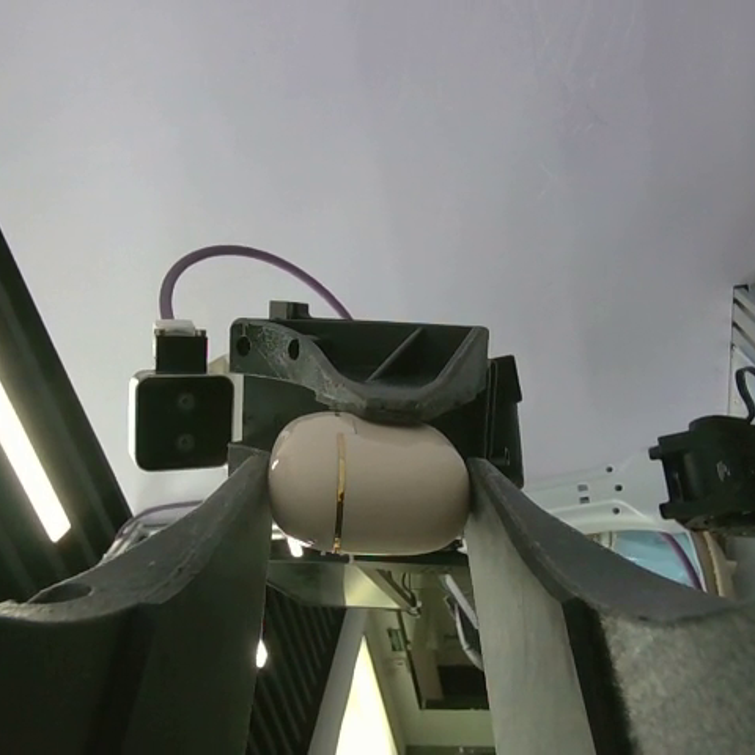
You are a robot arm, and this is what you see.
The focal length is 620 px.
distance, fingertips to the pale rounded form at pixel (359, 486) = 2 centimeters
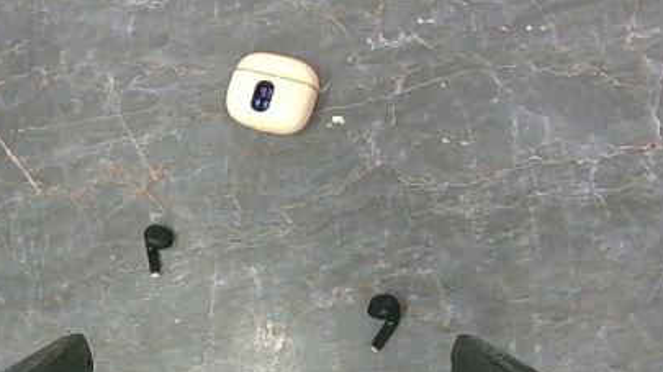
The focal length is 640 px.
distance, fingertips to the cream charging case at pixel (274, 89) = 25 centimeters
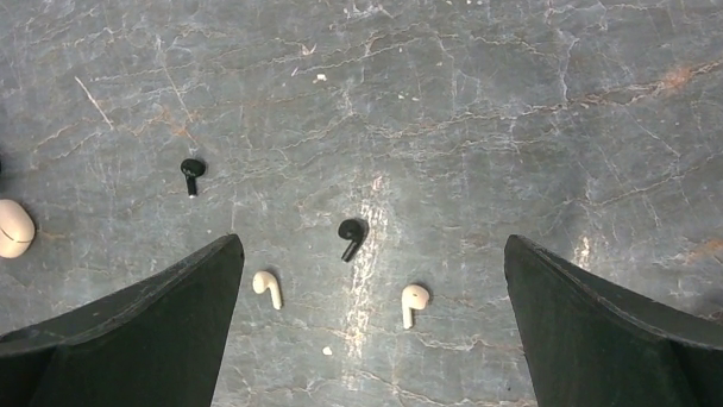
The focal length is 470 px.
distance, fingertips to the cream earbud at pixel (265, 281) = 23 centimeters
